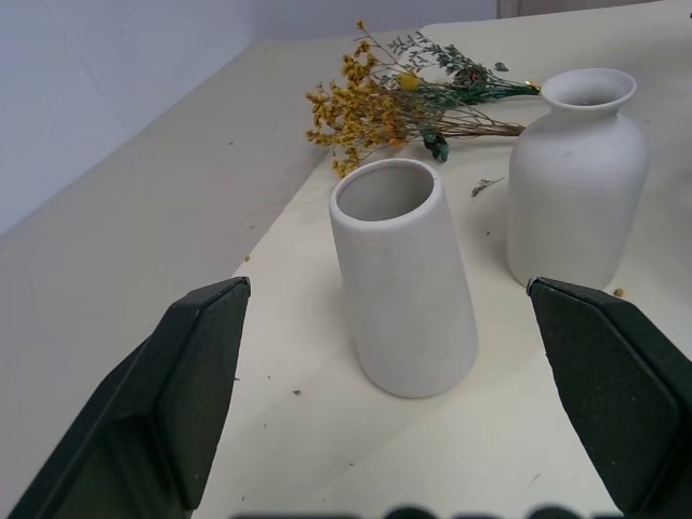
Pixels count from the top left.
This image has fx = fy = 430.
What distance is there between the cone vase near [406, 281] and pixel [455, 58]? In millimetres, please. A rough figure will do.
413

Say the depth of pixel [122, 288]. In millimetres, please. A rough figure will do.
411

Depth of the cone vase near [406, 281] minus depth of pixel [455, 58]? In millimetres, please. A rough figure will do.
-306

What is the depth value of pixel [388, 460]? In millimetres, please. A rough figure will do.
247

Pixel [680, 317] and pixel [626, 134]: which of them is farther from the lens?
pixel [680, 317]

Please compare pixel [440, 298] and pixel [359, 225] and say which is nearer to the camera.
pixel [359, 225]

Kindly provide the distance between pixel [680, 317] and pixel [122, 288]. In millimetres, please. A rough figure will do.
455

